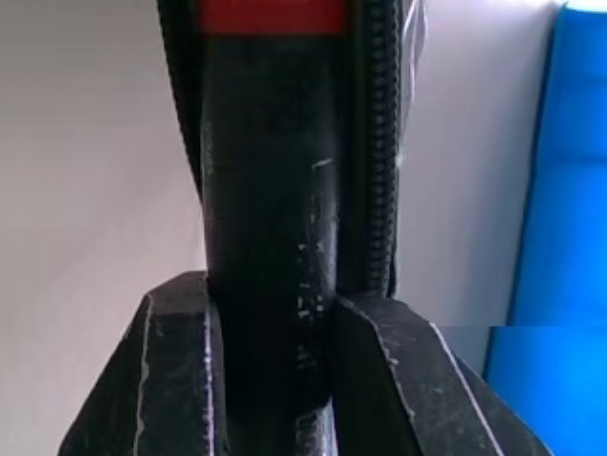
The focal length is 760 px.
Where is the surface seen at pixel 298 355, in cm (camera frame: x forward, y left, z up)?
(8.8, 0.1, -1.5)

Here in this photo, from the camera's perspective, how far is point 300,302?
87 millimetres

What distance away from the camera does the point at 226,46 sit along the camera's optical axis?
0.269 ft

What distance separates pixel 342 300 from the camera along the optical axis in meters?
0.090

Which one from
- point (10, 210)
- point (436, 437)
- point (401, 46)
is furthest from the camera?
point (10, 210)

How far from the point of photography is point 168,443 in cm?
6.1

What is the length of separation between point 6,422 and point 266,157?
89 millimetres

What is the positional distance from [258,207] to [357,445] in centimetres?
2.8

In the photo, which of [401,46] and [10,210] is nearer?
[401,46]

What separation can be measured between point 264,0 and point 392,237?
0.034 meters

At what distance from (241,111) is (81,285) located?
0.077 m

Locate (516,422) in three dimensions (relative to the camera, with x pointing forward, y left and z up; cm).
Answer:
(7.1, -1.9, -1.8)

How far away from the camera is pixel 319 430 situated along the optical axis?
93 mm

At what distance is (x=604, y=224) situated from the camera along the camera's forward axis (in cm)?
39.0

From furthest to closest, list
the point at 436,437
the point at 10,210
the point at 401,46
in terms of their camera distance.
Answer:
the point at 10,210, the point at 401,46, the point at 436,437

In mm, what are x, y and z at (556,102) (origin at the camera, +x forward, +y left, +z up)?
(399, -127, 64)

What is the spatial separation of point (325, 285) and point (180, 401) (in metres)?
0.028

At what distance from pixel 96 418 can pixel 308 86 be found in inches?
1.65

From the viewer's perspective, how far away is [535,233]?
0.403 metres

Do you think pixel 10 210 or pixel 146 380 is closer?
pixel 146 380

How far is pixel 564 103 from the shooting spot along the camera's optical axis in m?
0.397

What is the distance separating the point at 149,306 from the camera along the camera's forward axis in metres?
0.084
